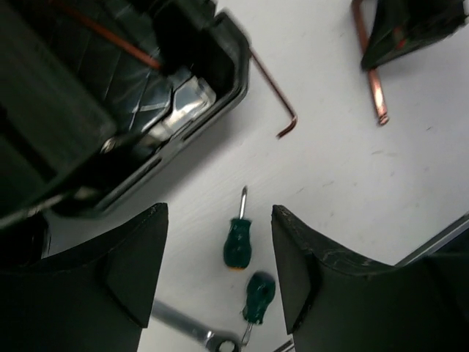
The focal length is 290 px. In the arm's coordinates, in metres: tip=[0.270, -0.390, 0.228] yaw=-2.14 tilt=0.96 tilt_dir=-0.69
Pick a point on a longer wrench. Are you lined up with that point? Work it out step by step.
Longer wrench: at (217, 341)
Where the gripper would land, going straight down: (197, 203)
Error right in the picture ≈ 0.025 m
Error up in the picture ≈ -0.168 m
Picture right, in the arm's axes = (cos(yaw), sin(yaw)) = (cos(-2.14), sin(-2.14)) = (-0.539, -0.842)
Picture up, in the arm's axes = (-sin(yaw), cos(yaw)) = (0.842, -0.539)
Move = error right * picture right + error up * picture up = 0.025 * (-0.539, -0.842) + (-0.168) * (0.842, -0.539) = (-0.155, 0.070) m
New position = tip + move = (0.270, -0.390) + (-0.155, 0.070) = (0.115, -0.320) m
Length of the move = sqrt((-0.155)^2 + 0.070^2) = 0.170 m
Lined up (within 0.02 m)? 0.170 >= 0.02, so no
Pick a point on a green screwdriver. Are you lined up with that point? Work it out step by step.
Green screwdriver: at (237, 249)
Where the gripper would land, going straight down: (197, 203)
Error right in the picture ≈ 0.044 m
Error up in the picture ≈ -0.052 m
Picture right, in the arm's axes = (cos(yaw), sin(yaw)) = (cos(-2.14), sin(-2.14)) = (-0.539, -0.842)
Picture up, in the arm's axes = (-sin(yaw), cos(yaw)) = (0.842, -0.539)
Move = error right * picture right + error up * picture up = 0.044 * (-0.539, -0.842) + (-0.052) * (0.842, -0.539) = (-0.068, -0.009) m
New position = tip + move = (0.270, -0.390) + (-0.068, -0.009) = (0.202, -0.399) m
Length of the move = sqrt((-0.068)^2 + (-0.009)^2) = 0.069 m
Lined up (within 0.02 m)? 0.069 >= 0.02, so no
